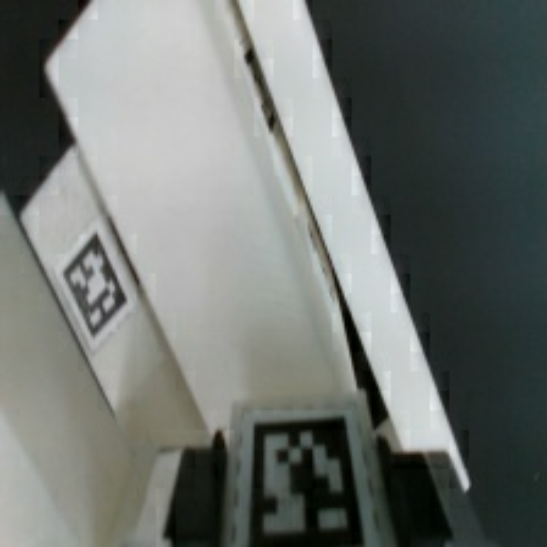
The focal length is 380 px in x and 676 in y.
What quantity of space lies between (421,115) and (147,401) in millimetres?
148

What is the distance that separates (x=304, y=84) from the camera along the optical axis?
0.486ft

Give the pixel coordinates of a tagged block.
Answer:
(304, 479)

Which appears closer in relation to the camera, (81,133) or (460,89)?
(81,133)

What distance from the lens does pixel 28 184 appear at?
177mm

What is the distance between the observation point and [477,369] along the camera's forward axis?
19.9 cm

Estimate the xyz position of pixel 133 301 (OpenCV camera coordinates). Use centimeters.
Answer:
(-6.6, 0.8, 17.6)

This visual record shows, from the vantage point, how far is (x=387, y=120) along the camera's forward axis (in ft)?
0.581

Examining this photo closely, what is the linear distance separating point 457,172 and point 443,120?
0.052 feet

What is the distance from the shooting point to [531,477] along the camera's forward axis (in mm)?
211

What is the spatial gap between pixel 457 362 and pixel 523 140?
67 millimetres

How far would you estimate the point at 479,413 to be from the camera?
0.669 ft

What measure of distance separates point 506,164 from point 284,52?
11.2cm

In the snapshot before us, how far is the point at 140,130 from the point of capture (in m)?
0.087

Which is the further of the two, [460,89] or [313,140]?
[460,89]

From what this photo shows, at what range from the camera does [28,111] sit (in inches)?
6.87

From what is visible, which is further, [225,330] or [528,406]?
[528,406]

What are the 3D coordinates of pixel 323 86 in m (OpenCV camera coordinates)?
(0.018, -0.040, 0.149)
